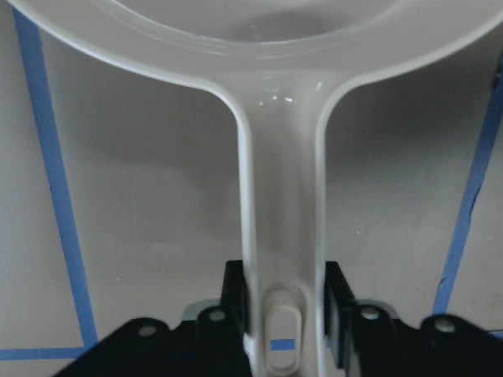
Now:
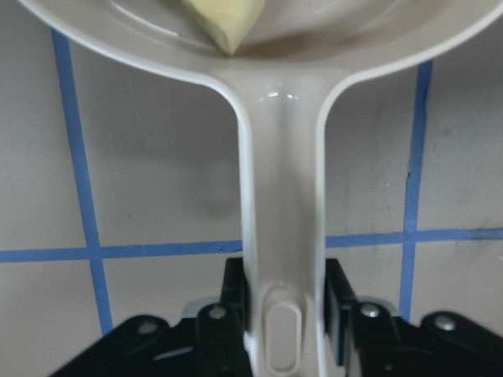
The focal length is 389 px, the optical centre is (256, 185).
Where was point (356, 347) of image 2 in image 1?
on the gripper
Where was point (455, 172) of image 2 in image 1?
[491, 279]
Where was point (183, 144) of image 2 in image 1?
[196, 250]
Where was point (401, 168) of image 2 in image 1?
[435, 275]
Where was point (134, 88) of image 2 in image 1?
[139, 192]
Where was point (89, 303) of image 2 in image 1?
out of view
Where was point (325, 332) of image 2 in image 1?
moved
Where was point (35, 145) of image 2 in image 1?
[21, 249]
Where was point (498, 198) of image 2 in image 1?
out of view
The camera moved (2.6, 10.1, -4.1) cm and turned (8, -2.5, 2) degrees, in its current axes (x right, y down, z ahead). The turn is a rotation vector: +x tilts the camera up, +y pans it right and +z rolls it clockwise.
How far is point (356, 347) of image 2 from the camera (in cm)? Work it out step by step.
Same point in image 1: it moves with the camera, so can't triangulate
Depth ≈ 9.6 cm
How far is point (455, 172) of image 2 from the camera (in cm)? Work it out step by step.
Same point in image 1: (491, 279)
Lens distortion: small
Corrected for the turn = (491, 279) rotated by (-8, 2.5, -2) degrees = (530, 333)
Disparity in y = 333 − 172 = 161 px
Pixels from centre = 333 − 185 = 148 px
Depth = (focal length × move down − pixels from centre × move ahead) / disparity = (389 × 10.1 − 148 × (-4.1)) / 161 = (3928.9 − (-606.8)) / 161 = 4535.7 / 161 = 28.2 cm
